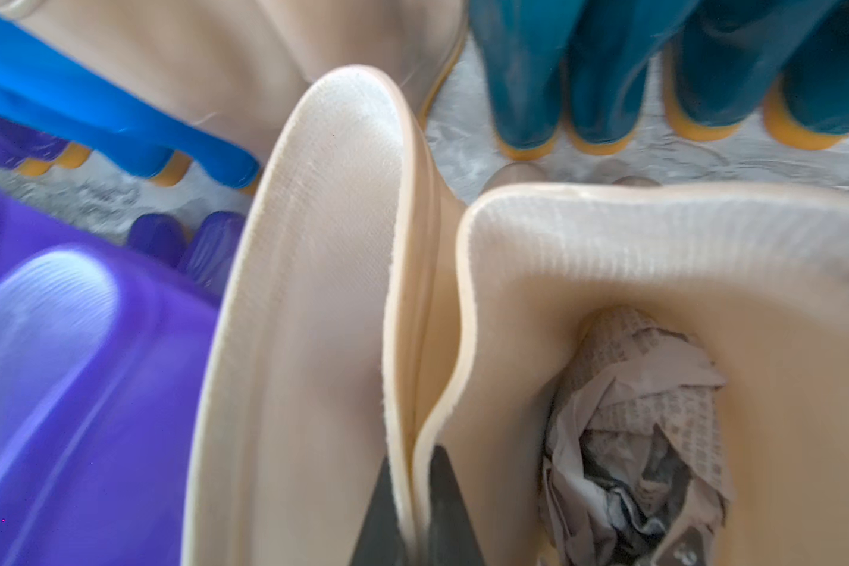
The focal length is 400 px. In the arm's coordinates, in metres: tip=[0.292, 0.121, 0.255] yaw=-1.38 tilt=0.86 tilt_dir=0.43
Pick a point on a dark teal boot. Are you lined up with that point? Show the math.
Dark teal boot: pixel (827, 103)
Going straight down, the gripper lands at: (419, 471)
Gap right in the image ≈ 0.237 m
Gap up in the image ≈ 0.196 m
Image right, in the arm's axes = (cos(yaw), sin(yaw)) = (cos(-1.38), sin(-1.38)) = (0.190, -0.982)
Image up, in the arm's axes = (-sin(yaw), cos(yaw)) = (0.982, 0.190)
Move = gap right × image right + gap up × image up = 0.237 × (0.190, -0.982) + 0.196 × (0.982, 0.190) = (0.238, -0.195) m
New position = tip + move = (0.292, 0.121) + (0.238, -0.195) = (0.530, -0.074) m
Length of the move = √(0.238² + (-0.195)²) = 0.308 m
Lined up (within 0.02 m)? 0.308 ≥ 0.02, so no
